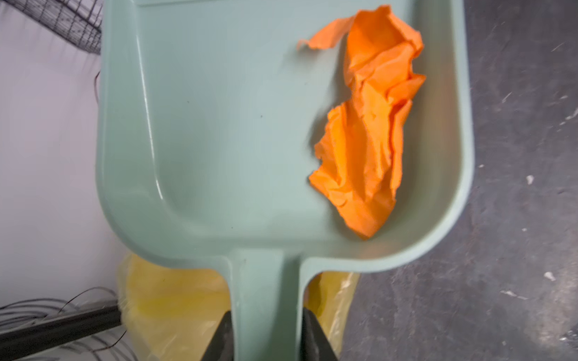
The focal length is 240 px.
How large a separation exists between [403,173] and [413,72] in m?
0.044

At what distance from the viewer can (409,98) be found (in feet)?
0.361

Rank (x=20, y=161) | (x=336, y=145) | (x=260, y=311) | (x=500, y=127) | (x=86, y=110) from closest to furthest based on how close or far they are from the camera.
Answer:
(x=260, y=311) → (x=336, y=145) → (x=20, y=161) → (x=86, y=110) → (x=500, y=127)

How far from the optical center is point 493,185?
36.3 cm

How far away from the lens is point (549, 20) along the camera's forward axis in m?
0.378

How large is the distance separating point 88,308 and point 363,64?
625mm

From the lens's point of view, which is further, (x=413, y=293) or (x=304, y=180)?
(x=413, y=293)

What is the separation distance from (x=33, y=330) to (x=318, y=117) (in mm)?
561

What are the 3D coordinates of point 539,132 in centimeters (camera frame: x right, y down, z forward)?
(34.2, -6.2, 35.6)

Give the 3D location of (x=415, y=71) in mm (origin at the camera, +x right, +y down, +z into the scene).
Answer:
(57, -47, 115)

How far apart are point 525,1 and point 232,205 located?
0.539 meters

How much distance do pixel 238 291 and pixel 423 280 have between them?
377 millimetres

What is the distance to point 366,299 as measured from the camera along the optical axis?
0.391m

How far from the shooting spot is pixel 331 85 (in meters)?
0.117

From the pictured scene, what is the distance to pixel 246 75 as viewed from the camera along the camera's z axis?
0.121 metres

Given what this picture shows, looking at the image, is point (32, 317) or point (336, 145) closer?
point (336, 145)

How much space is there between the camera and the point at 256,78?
0.120 metres

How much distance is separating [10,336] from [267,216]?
0.515 metres

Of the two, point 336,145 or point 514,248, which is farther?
point 514,248

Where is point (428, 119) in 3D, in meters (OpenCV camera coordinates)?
(0.059, -0.024, 0.106)

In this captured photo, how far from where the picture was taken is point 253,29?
0.119 metres

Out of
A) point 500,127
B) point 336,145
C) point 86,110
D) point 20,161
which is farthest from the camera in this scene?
point 500,127

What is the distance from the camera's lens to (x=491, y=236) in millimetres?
352
